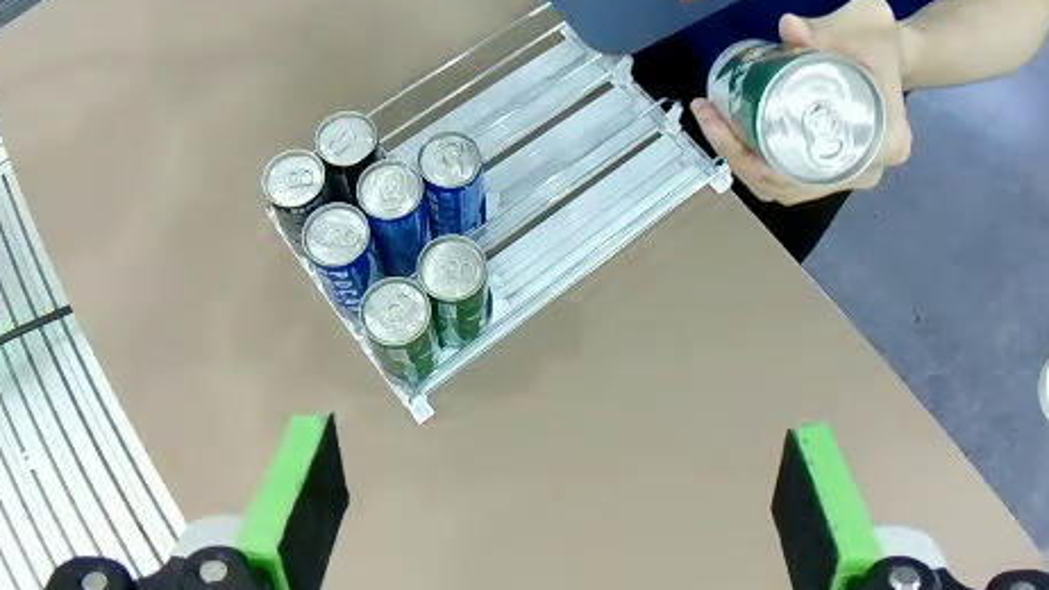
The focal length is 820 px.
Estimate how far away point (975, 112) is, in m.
1.958
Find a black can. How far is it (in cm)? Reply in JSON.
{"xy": [348, 146], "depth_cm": 64.9}
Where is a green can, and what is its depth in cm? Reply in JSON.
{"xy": [452, 262], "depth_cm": 59.7}
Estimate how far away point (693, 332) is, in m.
0.730
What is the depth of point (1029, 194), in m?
1.883
